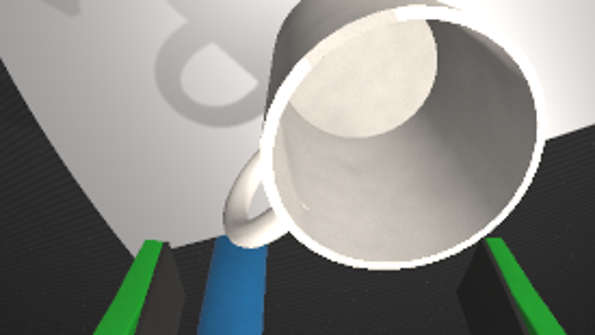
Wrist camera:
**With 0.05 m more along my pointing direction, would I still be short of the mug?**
yep

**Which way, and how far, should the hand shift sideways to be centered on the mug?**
0.039 m right or so.

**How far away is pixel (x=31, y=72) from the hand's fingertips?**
Close to 0.182 m.

